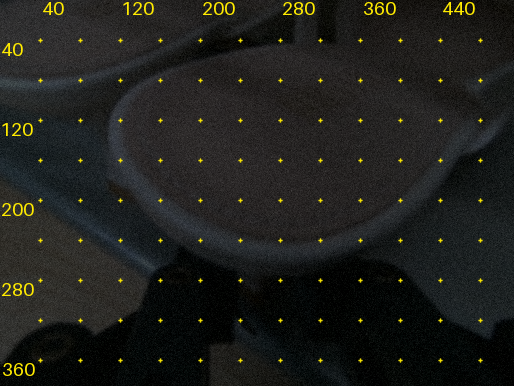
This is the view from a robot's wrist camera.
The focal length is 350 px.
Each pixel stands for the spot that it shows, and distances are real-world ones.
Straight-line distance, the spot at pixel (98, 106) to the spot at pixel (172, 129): 2cm.
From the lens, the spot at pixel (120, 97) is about 7cm away.
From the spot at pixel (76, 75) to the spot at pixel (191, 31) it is 3cm.
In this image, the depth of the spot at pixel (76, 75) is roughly 7cm.
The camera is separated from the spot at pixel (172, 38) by 7cm.
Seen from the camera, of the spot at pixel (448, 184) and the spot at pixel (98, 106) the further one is the spot at pixel (448, 184).
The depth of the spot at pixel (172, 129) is 6cm.
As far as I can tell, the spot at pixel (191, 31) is 8cm from the camera.
